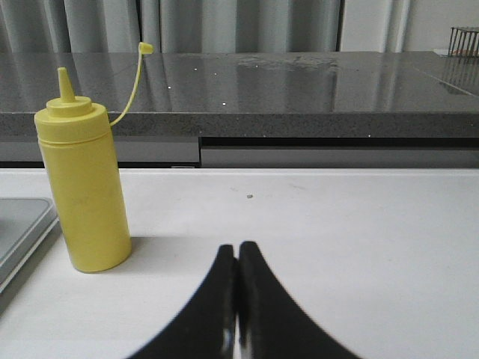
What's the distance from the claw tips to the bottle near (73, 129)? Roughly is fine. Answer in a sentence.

The bottle is 25 centimetres away.

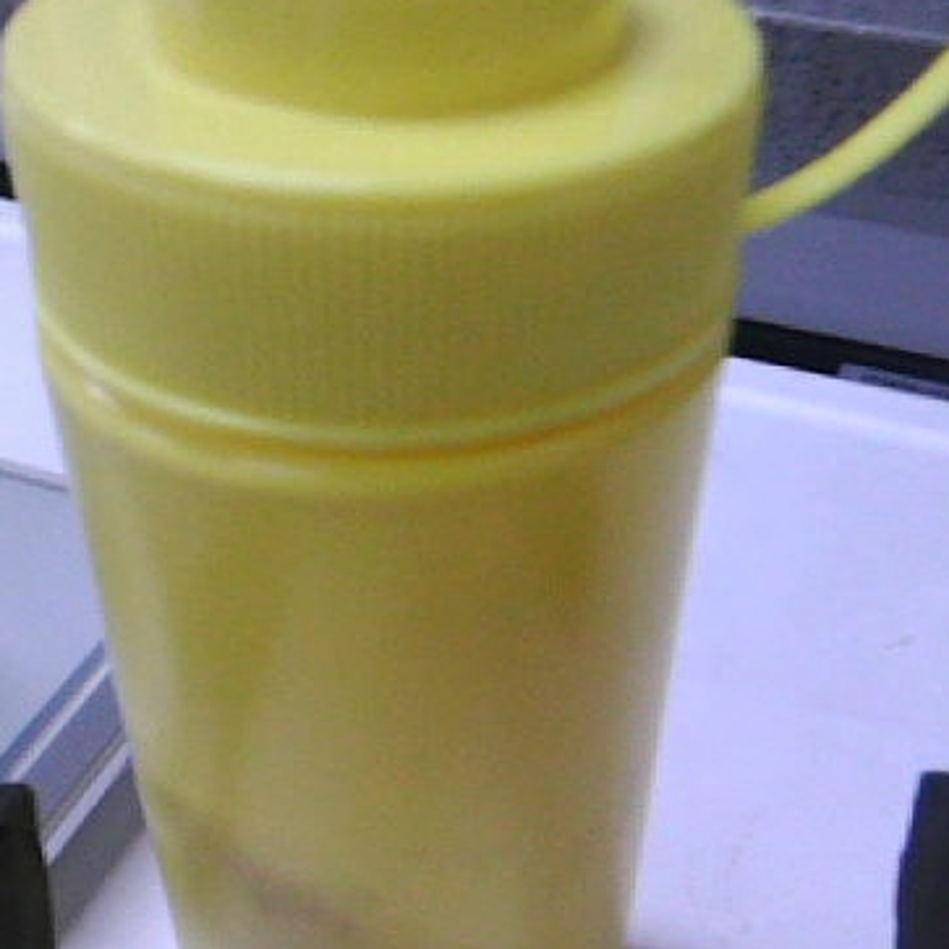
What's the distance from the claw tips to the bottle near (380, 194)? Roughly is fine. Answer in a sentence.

The bottle near (380, 194) is 6 centimetres away.

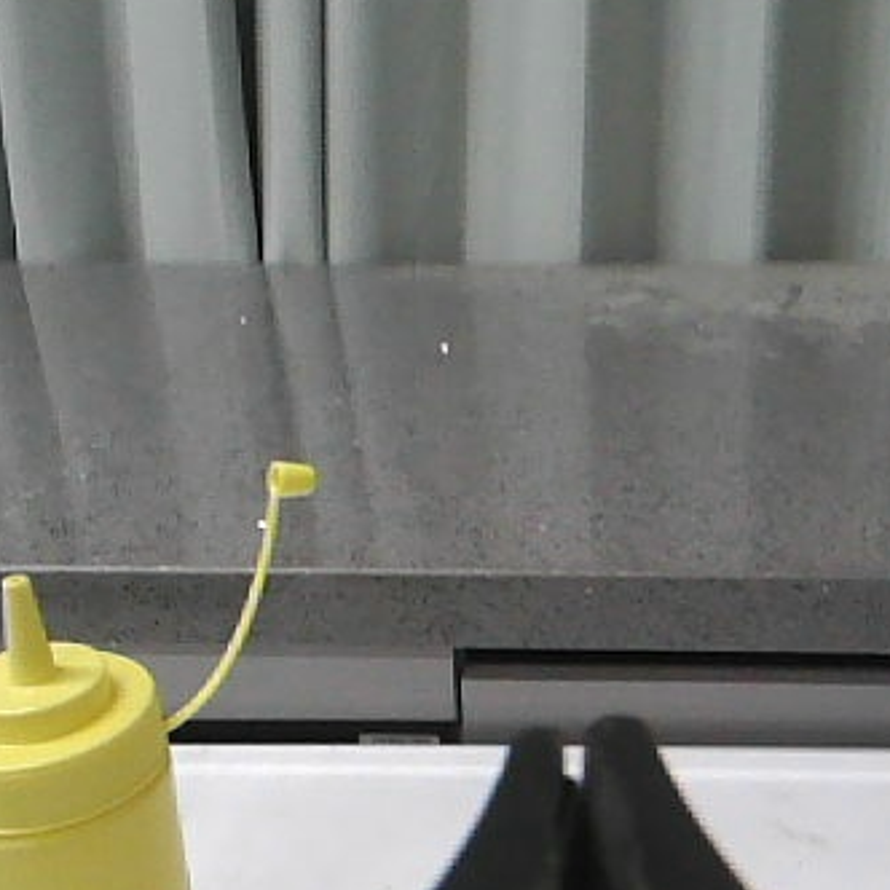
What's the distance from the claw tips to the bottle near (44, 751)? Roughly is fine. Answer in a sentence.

The bottle near (44, 751) is 26 centimetres away.

